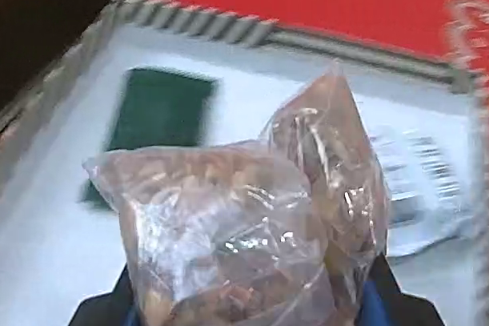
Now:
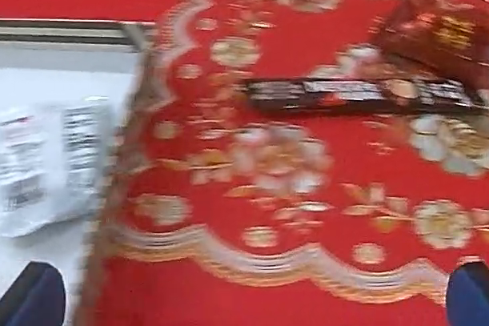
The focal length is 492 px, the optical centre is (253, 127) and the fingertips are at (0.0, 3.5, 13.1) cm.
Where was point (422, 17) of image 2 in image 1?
out of view
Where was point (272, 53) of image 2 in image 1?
out of view
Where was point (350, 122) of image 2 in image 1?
out of view
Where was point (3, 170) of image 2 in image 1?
[384, 187]
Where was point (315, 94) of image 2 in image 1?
out of view
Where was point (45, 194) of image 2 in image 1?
[420, 216]
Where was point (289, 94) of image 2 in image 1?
out of view
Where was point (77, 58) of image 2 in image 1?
[403, 89]
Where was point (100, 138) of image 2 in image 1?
[452, 169]
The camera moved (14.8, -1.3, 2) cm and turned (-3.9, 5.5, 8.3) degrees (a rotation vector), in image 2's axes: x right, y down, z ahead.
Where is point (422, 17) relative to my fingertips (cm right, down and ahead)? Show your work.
In image 1: out of view, so can't triangulate
Estimated depth ~ 27.6 cm
Right of the camera ~ 10.1 cm
Down from the camera ~ -6.6 cm
From the fingertips = (right, down, depth) - fingertips = (10.1, -6.6, 27.6) - (0.0, 3.5, 13.1) = (10.1, -10.1, 14.5) cm
Between the fingers? no
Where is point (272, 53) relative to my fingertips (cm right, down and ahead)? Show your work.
In image 1: out of view, so can't triangulate
Estimated depth ~ 29.3 cm
Right of the camera = (x - centre x) * depth / focal length = (272 - 253) * 29.3 / 492 = 1.1 cm
Down from the camera = (y - centre y) * depth / focal length = (53 - 127) * 29.3 / 492 = -4.4 cm
From the fingertips = (right, down, depth) - fingertips = (1.1, -4.4, 29.3) - (0.0, 3.5, 13.1) = (1.1, -7.9, 16.2) cm
Between the fingers? no
